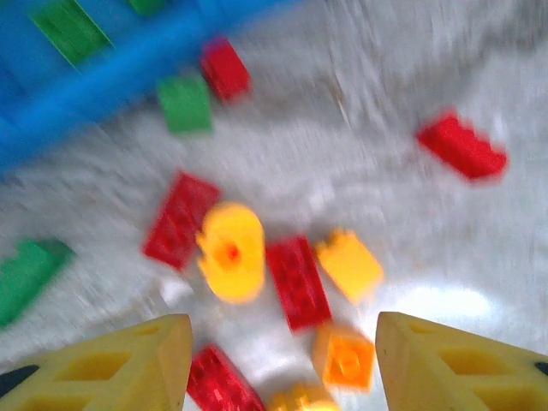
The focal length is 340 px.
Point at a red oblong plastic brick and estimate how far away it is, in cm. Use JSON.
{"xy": [289, 259], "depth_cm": 24.0}
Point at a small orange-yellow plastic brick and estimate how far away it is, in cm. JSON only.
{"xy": [345, 259], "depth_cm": 23.3}
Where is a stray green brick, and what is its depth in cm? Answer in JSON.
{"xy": [183, 96], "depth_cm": 23.1}
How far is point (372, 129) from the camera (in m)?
0.275
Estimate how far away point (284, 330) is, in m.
0.257
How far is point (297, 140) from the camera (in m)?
0.268
